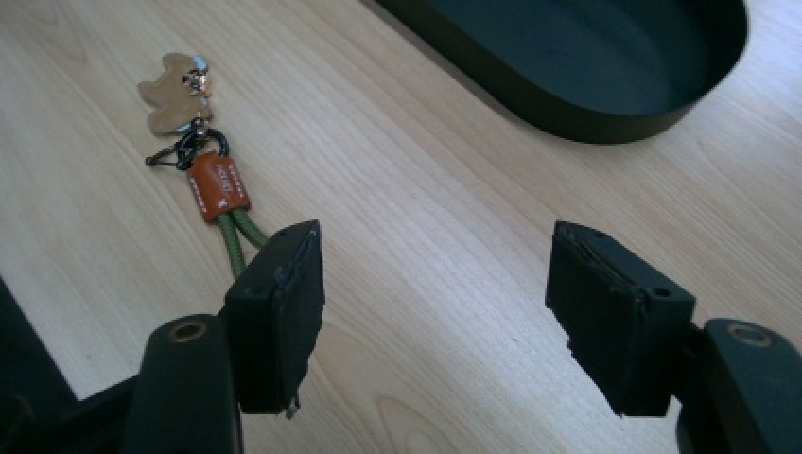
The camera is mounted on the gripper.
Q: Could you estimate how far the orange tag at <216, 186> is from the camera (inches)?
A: 8.4 inches.
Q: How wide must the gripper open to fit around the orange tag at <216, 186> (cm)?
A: 2.4 centimeters.
